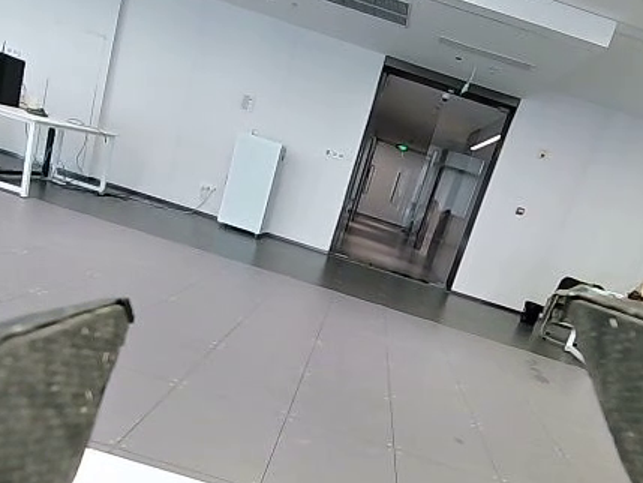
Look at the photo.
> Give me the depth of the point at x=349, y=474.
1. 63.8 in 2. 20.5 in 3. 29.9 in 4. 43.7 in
1
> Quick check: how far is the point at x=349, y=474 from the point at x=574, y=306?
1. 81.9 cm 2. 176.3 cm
2
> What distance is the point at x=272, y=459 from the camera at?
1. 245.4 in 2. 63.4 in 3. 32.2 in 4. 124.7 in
2
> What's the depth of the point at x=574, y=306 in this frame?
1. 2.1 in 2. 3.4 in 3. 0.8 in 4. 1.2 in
2
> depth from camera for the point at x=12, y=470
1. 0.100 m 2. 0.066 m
2
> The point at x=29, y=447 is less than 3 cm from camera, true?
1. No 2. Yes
1
